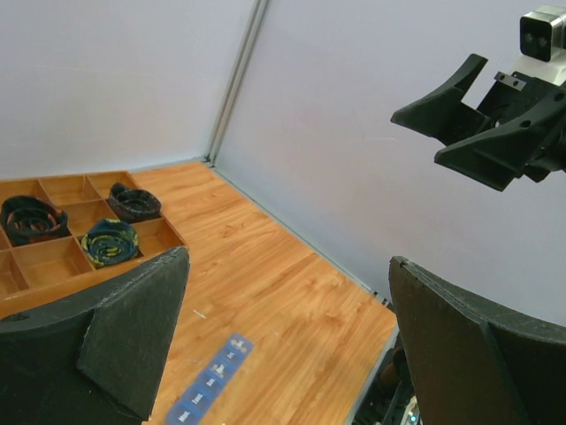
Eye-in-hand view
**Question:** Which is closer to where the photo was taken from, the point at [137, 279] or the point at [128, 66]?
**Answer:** The point at [137, 279]

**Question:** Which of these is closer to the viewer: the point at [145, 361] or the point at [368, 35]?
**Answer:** The point at [145, 361]

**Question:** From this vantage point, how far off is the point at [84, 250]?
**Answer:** 546 millimetres

